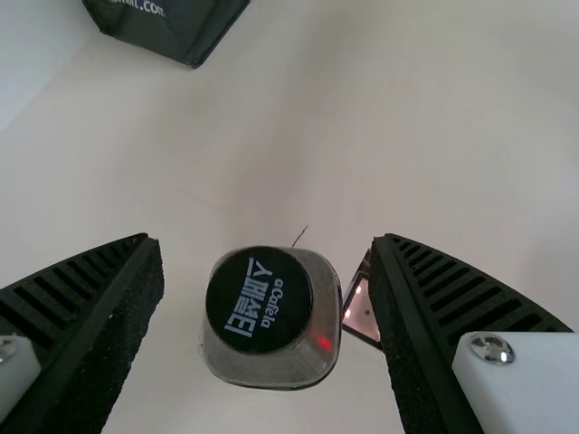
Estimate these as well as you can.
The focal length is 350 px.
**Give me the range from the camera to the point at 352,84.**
~36.2 cm

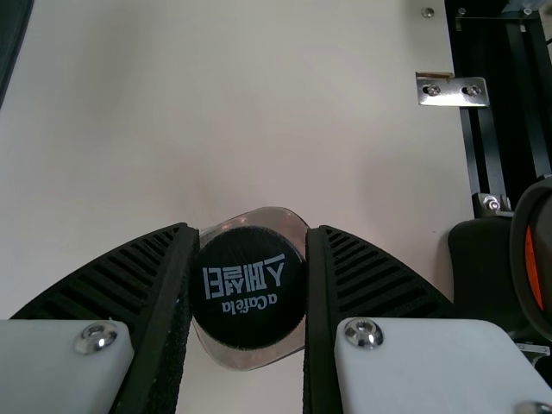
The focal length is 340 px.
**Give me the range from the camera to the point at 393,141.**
~32.1 cm

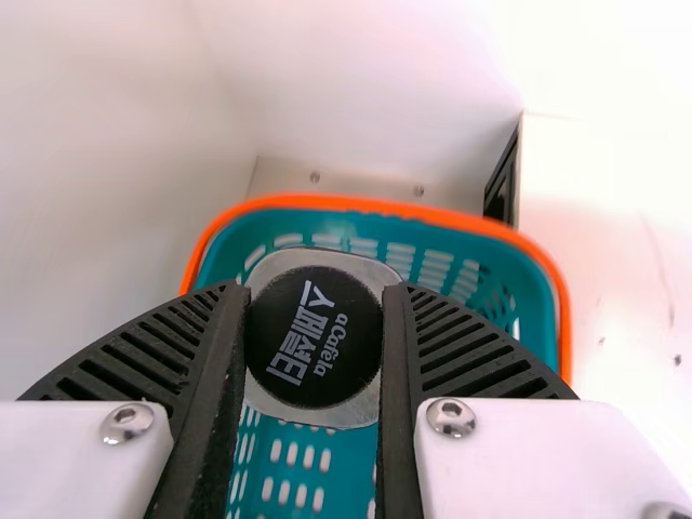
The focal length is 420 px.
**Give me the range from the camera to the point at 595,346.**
~33.7 cm

